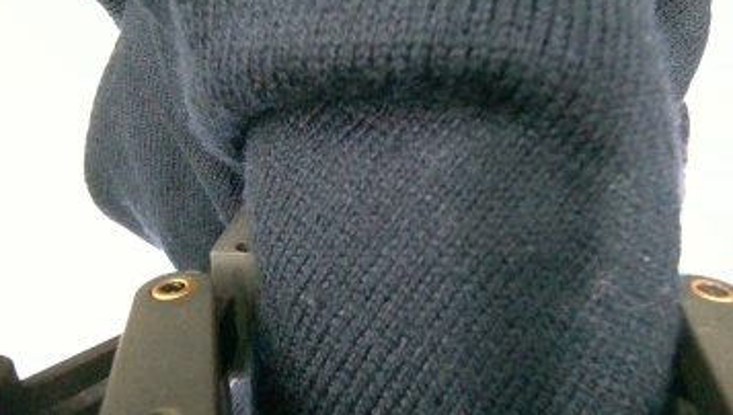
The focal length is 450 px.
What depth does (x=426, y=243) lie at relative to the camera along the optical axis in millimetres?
62

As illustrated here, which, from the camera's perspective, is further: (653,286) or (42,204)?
(42,204)

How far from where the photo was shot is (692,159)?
223 millimetres

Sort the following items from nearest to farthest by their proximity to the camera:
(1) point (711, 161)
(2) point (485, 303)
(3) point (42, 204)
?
(2) point (485, 303)
(1) point (711, 161)
(3) point (42, 204)

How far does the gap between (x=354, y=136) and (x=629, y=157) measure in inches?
1.53

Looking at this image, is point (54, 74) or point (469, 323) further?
point (54, 74)

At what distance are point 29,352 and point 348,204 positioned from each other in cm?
29.7

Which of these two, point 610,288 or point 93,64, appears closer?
point 610,288

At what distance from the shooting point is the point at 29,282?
280 mm

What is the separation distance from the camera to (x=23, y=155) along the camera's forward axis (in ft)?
0.987

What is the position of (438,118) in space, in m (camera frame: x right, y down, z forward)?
(0.010, -0.013, 0.063)

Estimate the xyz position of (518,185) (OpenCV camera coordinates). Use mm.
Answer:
(21, -3, 61)

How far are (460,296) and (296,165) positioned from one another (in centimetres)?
3.1

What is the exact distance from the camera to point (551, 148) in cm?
6.1

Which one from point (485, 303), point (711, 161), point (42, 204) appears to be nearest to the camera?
point (485, 303)

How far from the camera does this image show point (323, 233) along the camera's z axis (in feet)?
0.216

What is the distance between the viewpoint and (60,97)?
30.6 cm

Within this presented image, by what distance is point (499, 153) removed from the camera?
62 mm

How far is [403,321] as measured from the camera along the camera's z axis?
0.062 m

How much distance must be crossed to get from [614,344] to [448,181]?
32 millimetres

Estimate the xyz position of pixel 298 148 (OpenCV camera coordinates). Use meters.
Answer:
(-0.010, -0.009, 0.068)
